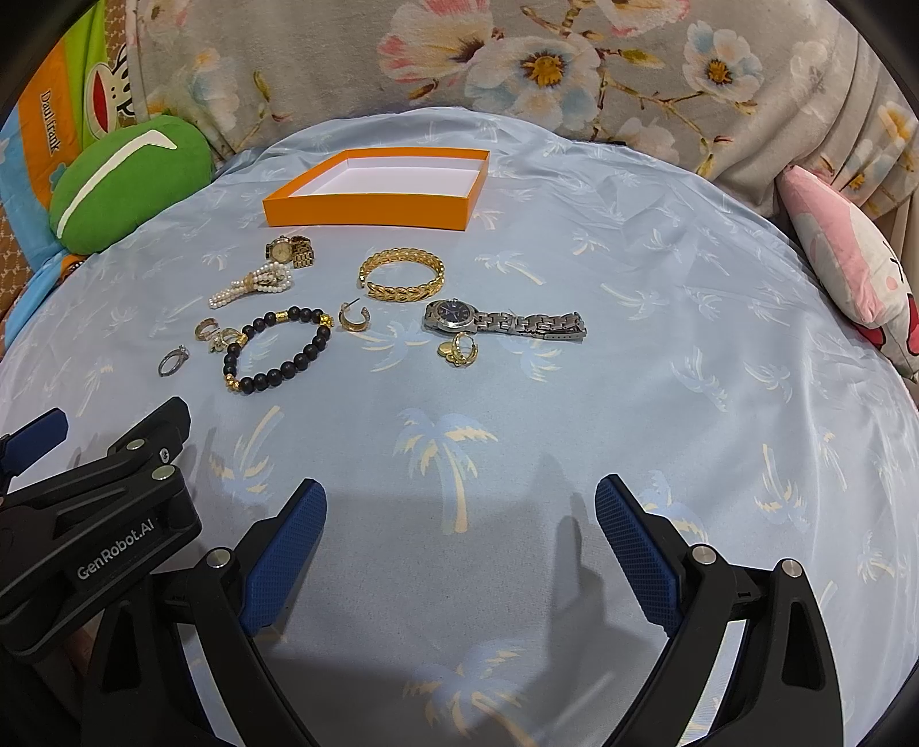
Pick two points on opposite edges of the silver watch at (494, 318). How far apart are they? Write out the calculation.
Actual size ~ 9.1 cm
Edge pixels: (423, 315), (585, 324)
Size in the image = sqrt((585 - 423)**2 + (324 - 315)**2) = 162 px
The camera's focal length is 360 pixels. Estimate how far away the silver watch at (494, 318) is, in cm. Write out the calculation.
Distance from the camera = focal length * actual size / size in the image = 360 * 9.1 / 162 = 20.2 cm
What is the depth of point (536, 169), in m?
0.405
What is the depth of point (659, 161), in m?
0.469
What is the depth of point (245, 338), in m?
0.181
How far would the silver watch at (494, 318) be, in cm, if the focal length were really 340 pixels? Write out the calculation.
Distance from the camera = focal length * actual size / size in the image = 340 * 9.1 / 162 = 19.1 cm
